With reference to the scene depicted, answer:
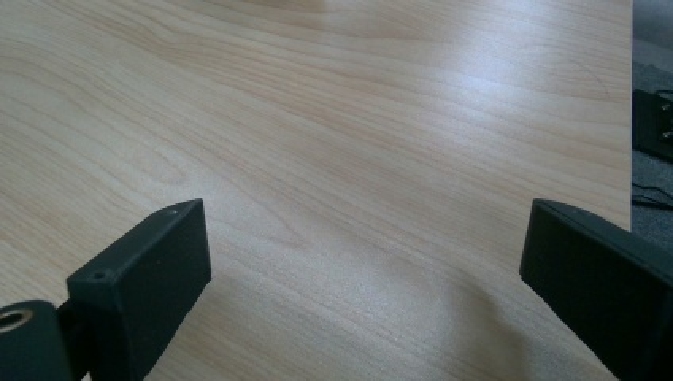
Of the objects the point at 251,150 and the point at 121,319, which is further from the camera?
the point at 251,150

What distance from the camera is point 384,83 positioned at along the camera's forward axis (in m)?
0.157

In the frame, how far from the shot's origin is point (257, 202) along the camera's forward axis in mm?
119

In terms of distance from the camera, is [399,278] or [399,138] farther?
[399,138]

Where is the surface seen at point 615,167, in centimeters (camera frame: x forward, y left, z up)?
(13.9, -11.3, 0.9)

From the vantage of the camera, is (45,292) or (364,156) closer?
(45,292)

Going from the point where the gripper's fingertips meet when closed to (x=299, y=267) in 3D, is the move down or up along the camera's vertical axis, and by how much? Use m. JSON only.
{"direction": "down", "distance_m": 0.017}

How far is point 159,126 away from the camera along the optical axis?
134mm

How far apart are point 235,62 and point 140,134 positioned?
54 mm

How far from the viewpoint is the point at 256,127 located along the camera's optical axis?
0.137 meters

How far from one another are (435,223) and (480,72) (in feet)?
0.298

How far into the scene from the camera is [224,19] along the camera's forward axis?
0.175 m

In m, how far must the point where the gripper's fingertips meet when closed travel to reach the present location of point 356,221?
0.007

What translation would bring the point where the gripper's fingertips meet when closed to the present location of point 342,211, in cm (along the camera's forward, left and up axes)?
(0.7, 0.7, -0.1)

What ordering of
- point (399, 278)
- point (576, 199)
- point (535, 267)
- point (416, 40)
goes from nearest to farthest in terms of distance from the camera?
point (535, 267) → point (399, 278) → point (576, 199) → point (416, 40)

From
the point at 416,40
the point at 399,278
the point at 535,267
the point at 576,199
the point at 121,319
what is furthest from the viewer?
the point at 416,40

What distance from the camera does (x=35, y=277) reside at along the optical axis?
0.326ft

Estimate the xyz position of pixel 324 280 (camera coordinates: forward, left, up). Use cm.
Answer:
(10.5, 0.3, -2.7)

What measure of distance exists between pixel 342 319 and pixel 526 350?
53mm

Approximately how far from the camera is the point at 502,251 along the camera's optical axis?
115mm

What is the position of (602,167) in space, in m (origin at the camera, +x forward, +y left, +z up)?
(0.138, -0.108, 0.009)

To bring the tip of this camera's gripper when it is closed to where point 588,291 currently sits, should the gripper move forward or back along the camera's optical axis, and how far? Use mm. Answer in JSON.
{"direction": "back", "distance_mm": 40}

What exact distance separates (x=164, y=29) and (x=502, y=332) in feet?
0.627

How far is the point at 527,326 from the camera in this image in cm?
10.2

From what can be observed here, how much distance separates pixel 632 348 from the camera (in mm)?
64

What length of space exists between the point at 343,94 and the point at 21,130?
12.4 centimetres

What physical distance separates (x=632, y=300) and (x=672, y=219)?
4.110 feet
